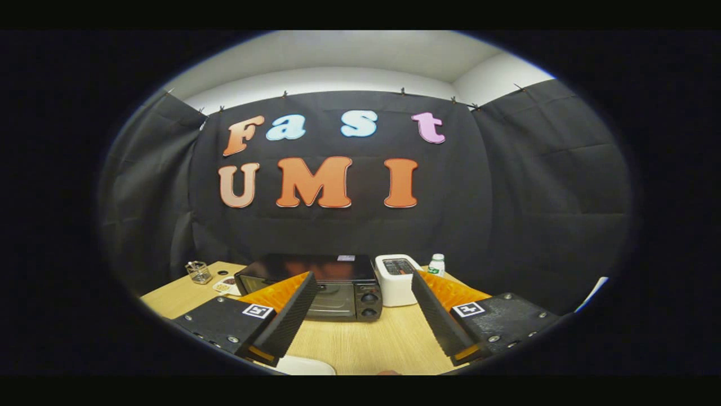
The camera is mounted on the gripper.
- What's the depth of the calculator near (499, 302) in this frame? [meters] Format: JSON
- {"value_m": null}
- So how far away from us is the smooth wooden table near (360, 341) in this picture? [meters] Format: JSON
- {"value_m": 0.316}
